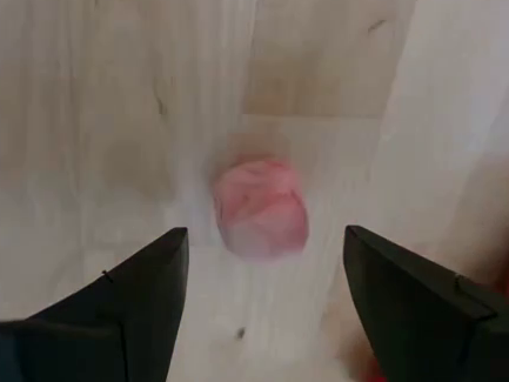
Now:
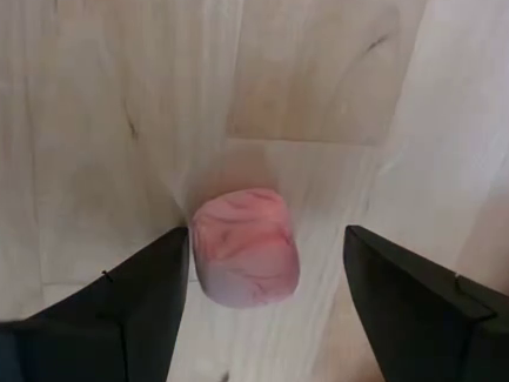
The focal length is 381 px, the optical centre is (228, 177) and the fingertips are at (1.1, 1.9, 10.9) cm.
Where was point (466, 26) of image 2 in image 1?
[454, 10]
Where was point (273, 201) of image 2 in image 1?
[285, 169]
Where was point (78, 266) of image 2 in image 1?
[113, 231]
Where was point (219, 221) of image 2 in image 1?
[238, 186]
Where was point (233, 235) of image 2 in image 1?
[251, 198]
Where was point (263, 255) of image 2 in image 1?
[277, 214]
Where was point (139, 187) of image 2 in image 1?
[166, 159]
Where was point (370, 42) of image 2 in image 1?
[370, 25]
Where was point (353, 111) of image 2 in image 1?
[354, 88]
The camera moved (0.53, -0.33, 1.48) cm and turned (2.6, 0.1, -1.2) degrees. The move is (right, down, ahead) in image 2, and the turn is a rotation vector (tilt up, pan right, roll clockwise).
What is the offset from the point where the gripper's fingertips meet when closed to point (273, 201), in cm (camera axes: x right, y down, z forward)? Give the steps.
Same point in image 1: (285, 169)
Lens distortion: small
Corrected for the turn = (285, 169) rotated by (-2.6, -0.1, 1.2) degrees = (284, 187)
Shift in y = 187 - 201 = -14 px
Pixels from centre = 187 - 177 = 10 px
Depth = (focal length * move down - pixels from centre * move ahead) / shift = (381 * (-0.33) - 10 * 1.48) / (-14) = (-125.73 - 14.8) / (-14) = -140.53 / (-14) = 10.0 cm
Right of the camera = (x - centre x) * depth / focal length = (273 - 228) * 10.0 / 381 = 1.2 cm
Down from the camera = (y - centre y) * depth / focal length = (201 - 177) * 10.0 / 381 = 0.6 cm
From the fingertips = (right, down, depth) - fingertips = (1.2, 0.6, 10.0) - (1.1, 1.9, 10.9) = (0.1, -1.3, -0.9) cm
Is that point where the fingertips would close? maybe
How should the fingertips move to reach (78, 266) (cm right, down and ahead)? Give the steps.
Same point in image 1: (113, 231)
Lens distortion: small
Corrected for the turn = (113, 231) rotated by (-2.6, -0.1, 1.2) degrees = (110, 246)
Shift in x = 110 - 78 = 32 px
Pixels from centre = 110 - 228 = -118 px
Depth = (focal length * move right - pixels from centre * move ahead) / shift = (381 * 0.53 - (-118) * 1.48) / 32 = (201.93 - (-174.64)) / 32 = 376.57 / 32 = 11.8 cm
Right of the camera = (x - centre x) * depth / focal length = (78 - 228) * 11.8 / 381 = -4.6 cm
Down from the camera = (y - centre y) * depth / focal length = (266 - 177) * 11.8 / 381 = 2.8 cm
From the fingertips = (right, down, depth) - fingertips = (-4.6, 2.8, 11.8) - (1.1, 1.9, 10.9) = (-5.7, 0.9, 0.9) cm
Is that point where the fingertips would close? no
